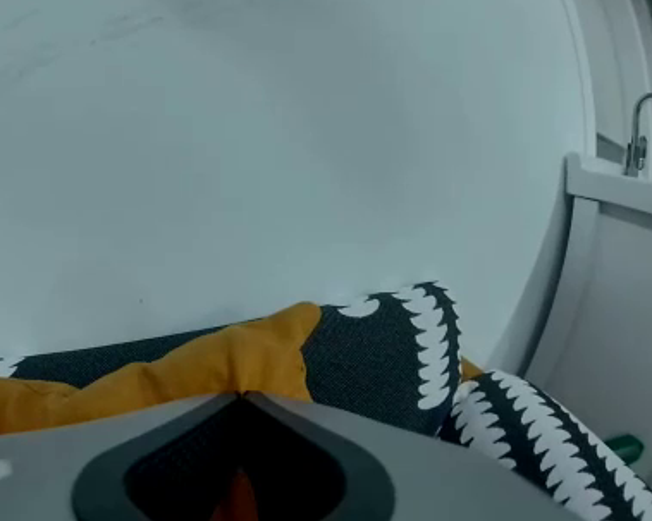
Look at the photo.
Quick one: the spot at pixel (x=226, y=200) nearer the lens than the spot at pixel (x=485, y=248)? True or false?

True.

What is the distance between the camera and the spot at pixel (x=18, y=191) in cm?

15 cm.

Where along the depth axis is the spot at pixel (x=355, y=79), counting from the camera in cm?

25 cm.

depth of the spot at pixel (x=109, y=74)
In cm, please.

16 cm.

